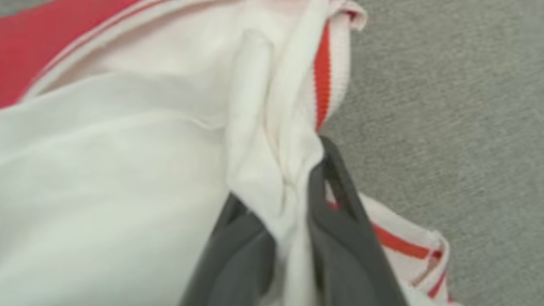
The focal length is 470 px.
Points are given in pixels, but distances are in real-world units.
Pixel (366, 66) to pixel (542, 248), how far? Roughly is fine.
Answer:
Roughly 4 inches.
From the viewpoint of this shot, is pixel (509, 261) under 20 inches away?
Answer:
Yes
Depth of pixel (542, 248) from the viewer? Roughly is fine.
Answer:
I'd estimate 8 inches.
